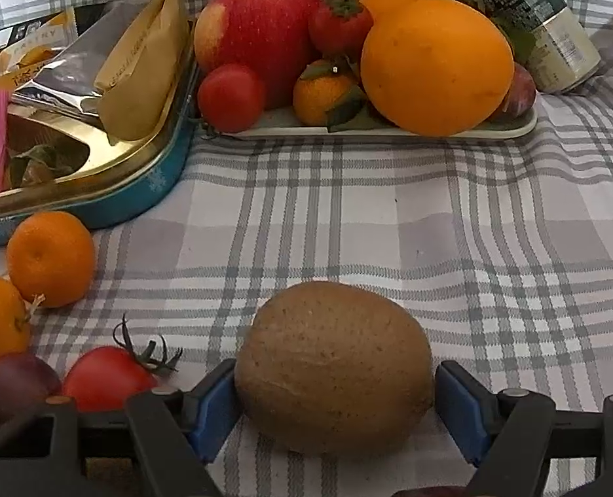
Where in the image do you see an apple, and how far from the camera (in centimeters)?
x=260, y=31, 22.8cm
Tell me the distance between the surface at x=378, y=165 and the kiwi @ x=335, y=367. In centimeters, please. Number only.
13.2
